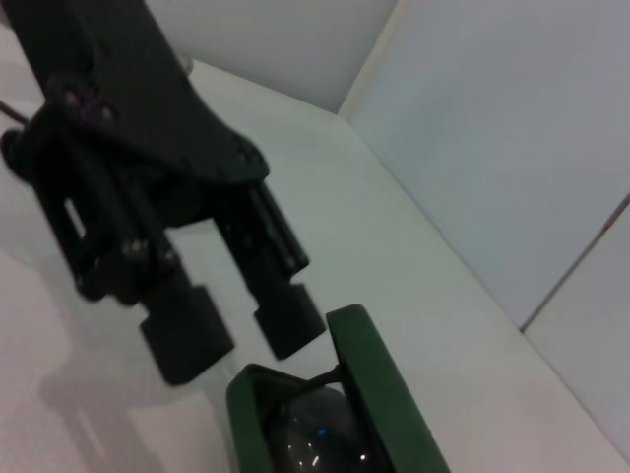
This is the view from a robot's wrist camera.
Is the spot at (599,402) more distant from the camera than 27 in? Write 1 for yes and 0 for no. 0
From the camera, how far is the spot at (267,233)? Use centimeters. About 21 cm
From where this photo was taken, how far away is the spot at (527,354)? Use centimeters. About 47 cm
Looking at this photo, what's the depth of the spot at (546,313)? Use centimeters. About 48 cm
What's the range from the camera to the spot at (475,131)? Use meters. About 0.57 m
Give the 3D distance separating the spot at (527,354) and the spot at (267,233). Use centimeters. About 33 cm
